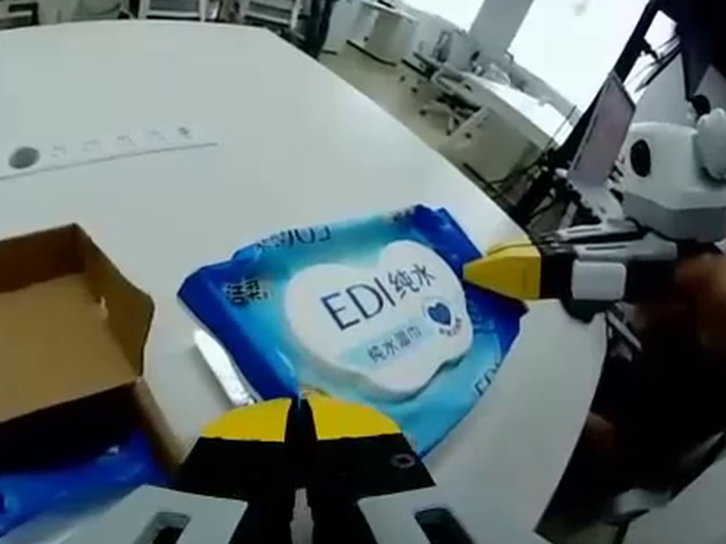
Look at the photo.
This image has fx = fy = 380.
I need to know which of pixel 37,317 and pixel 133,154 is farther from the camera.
pixel 133,154
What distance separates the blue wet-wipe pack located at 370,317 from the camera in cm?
16.1
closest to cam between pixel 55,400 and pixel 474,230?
pixel 55,400
